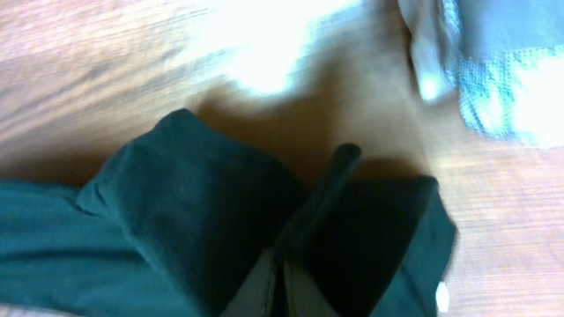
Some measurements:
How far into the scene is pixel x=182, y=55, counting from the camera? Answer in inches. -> 8.8 in
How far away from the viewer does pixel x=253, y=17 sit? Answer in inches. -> 8.1 in
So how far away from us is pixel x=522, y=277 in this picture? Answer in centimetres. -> 26.6 cm
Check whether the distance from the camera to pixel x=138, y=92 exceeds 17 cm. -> yes
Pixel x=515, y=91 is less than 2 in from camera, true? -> no
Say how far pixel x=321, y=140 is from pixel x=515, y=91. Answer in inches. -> 5.4 in
